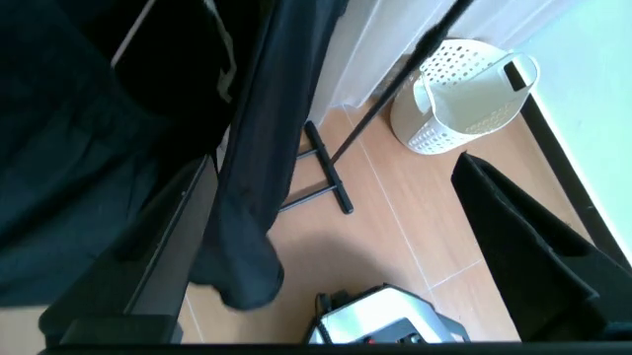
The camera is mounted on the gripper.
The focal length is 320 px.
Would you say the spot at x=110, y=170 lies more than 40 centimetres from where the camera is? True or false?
False
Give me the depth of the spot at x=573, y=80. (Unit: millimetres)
1331 millimetres
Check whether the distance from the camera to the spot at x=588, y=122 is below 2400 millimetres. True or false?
True
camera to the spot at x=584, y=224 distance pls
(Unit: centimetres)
145.5 centimetres
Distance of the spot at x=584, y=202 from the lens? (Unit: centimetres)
142.9 centimetres
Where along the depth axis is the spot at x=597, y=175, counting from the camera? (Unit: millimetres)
1367 millimetres
